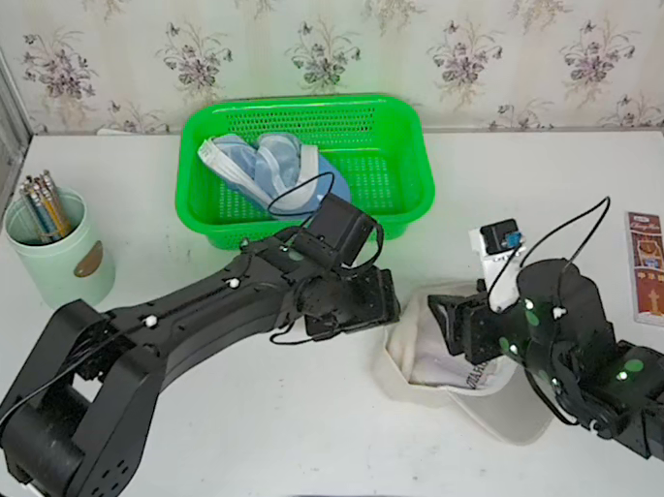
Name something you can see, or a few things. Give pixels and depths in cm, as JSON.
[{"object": "coloured pencils bundle", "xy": [47, 211], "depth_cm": 92.2}, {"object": "red bookmark strip", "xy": [650, 285], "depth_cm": 102.2}]
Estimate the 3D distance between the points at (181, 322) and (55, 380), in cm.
9.6
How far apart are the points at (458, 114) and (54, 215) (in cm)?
68.3
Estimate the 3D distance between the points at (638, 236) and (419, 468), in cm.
49.6
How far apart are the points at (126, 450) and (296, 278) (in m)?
0.218
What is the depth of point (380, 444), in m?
0.883
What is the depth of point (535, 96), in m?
1.224
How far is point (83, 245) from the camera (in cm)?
91.6
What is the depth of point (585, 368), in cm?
62.4
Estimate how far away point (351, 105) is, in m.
1.150
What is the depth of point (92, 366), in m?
0.530
